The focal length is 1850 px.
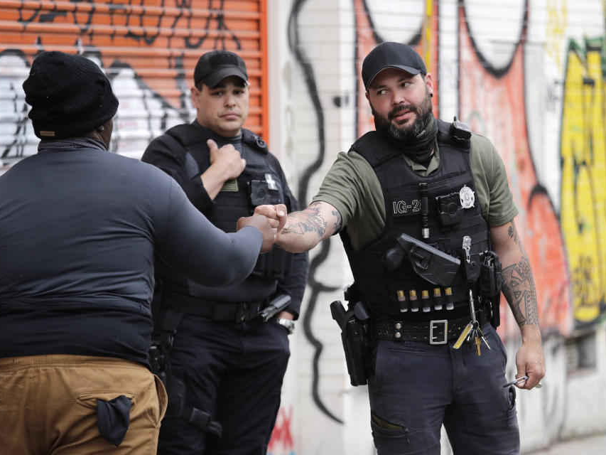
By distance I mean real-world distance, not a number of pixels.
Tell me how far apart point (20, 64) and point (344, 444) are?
3461 mm

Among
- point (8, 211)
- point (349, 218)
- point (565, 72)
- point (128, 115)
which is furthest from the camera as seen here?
point (565, 72)

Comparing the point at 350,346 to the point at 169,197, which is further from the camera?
the point at 350,346

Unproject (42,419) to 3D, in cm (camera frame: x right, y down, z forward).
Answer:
(-70, 52, 499)

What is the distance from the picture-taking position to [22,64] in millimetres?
9271

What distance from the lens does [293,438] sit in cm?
1148

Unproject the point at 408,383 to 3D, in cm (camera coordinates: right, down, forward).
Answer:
(40, 59, 697)

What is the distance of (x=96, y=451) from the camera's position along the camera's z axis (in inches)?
199

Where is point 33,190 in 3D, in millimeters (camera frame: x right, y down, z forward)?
(-749, -104, 5152)

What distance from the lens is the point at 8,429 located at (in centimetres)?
503

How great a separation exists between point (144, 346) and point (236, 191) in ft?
9.73

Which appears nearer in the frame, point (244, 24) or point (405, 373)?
point (405, 373)

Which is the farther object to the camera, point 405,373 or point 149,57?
point 149,57

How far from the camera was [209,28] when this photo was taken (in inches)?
430

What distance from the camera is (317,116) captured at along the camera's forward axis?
36.9 ft

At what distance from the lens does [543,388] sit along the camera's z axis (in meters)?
13.8

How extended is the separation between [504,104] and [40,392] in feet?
28.8

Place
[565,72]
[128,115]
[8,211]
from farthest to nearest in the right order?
1. [565,72]
2. [128,115]
3. [8,211]

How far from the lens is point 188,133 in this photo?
27.6 ft

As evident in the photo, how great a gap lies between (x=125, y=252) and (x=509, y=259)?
2644 millimetres

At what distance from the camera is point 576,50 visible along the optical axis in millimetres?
14511

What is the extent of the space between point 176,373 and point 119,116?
2430mm

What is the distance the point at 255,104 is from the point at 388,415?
15.0ft
